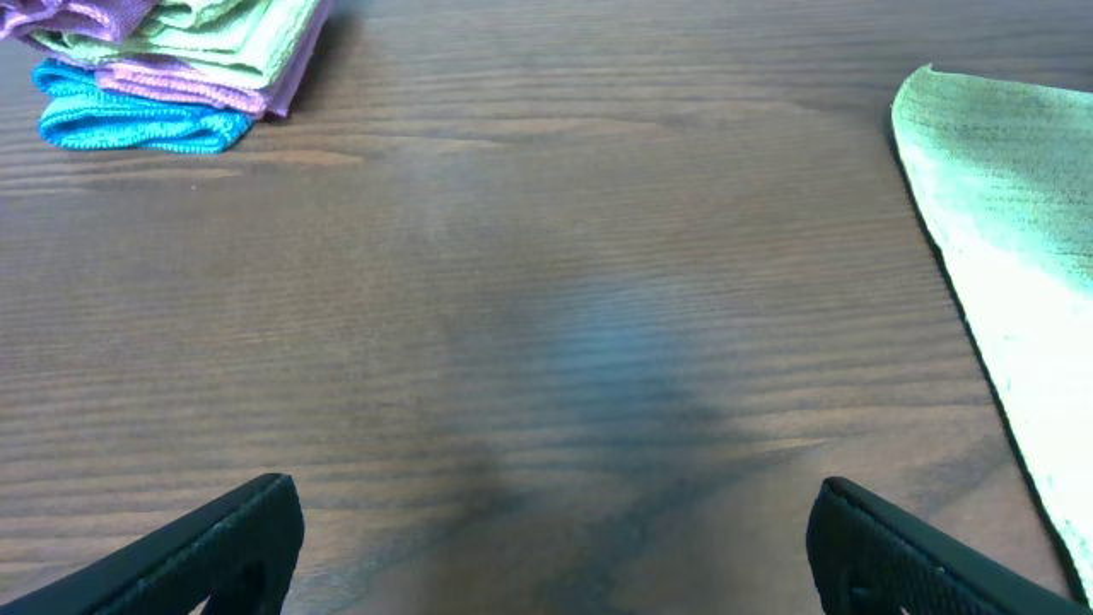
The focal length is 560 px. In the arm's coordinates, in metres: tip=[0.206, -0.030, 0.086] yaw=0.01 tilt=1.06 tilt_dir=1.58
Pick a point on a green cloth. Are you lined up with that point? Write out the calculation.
Green cloth: at (241, 48)
Where the gripper would land, going straight down: (547, 589)
Gap right in the picture ≈ -0.147 m
Gap up in the picture ≈ 0.220 m
Picture right, in the arm's axes = (cos(yaw), sin(yaw)) = (cos(0.01), sin(0.01)) = (1.000, 0.010)
Picture up, in the arm's axes = (-sin(yaw), cos(yaw)) = (-0.010, 1.000)
Move = gap right × picture right + gap up × picture up = -0.147 × (1.000, 0.010) + 0.220 × (-0.010, 1.000) = (-0.149, 0.219) m
Target = tip + move = (0.206, -0.030) + (-0.149, 0.219) = (0.057, 0.189) m
Distance to move = √((-0.149)² + 0.219²) = 0.265 m
Lined up (within 0.02 m)? 0.265 ≥ 0.02, so no
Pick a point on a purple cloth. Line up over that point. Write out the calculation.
Purple cloth: at (157, 77)
Where the gripper would land, going straight down: (547, 589)
Gap right in the picture ≈ -0.185 m
Gap up in the picture ≈ 0.208 m
Picture right, in the arm's axes = (cos(yaw), sin(yaw)) = (cos(0.01), sin(0.01)) = (1.000, 0.010)
Picture up, in the arm's axes = (-sin(yaw), cos(yaw)) = (-0.010, 1.000)
Move = gap right × picture right + gap up × picture up = -0.185 × (1.000, 0.010) + 0.208 × (-0.010, 1.000) = (-0.187, 0.206) m
Target = tip + move = (0.206, -0.030) + (-0.187, 0.206) = (0.019, 0.176) m
Distance to move = √((-0.187)² + 0.206²) = 0.278 m
Lined up before moving (within 0.02 m)? 0.278 ≥ 0.02, so no
